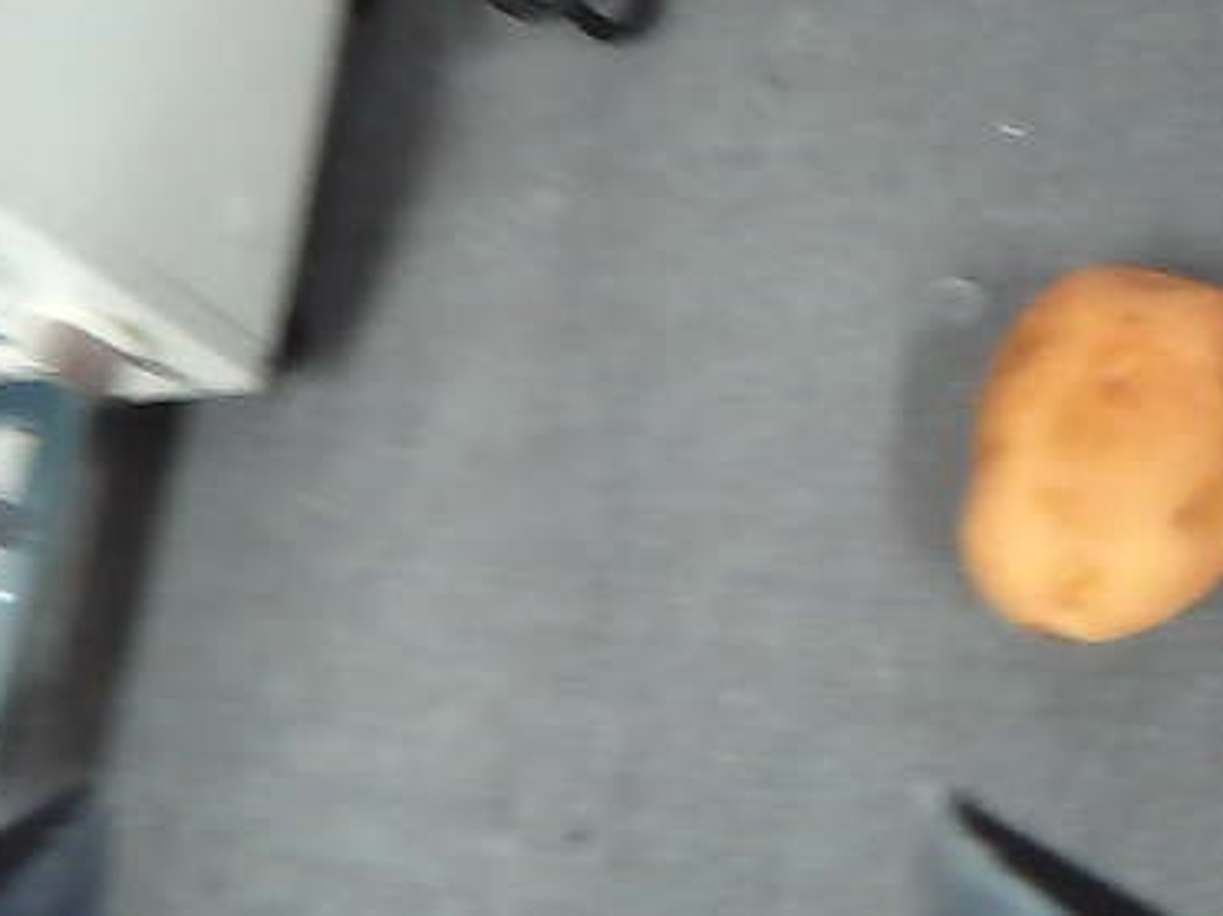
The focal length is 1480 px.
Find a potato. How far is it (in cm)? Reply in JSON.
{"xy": [1119, 449], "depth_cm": 33.3}
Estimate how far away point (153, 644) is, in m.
0.509
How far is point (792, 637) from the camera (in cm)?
41.1
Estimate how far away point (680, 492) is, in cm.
44.0
